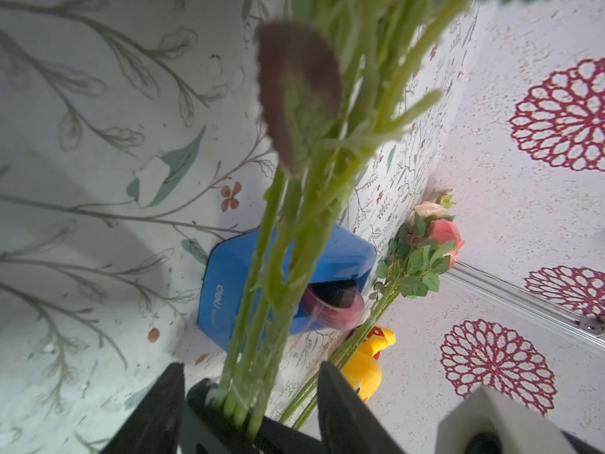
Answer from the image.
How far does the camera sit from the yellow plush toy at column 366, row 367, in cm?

Depth: 48.6 centimeters.

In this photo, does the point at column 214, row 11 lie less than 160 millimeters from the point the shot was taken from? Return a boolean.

true

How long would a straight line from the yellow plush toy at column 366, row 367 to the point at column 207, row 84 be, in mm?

Best guess: 508 millimeters.

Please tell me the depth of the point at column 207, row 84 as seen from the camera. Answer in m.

Close to 0.080 meters.

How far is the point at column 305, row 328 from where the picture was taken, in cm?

15.5 centimeters from the camera.

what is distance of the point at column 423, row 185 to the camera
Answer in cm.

It's about 58.0 centimeters away.

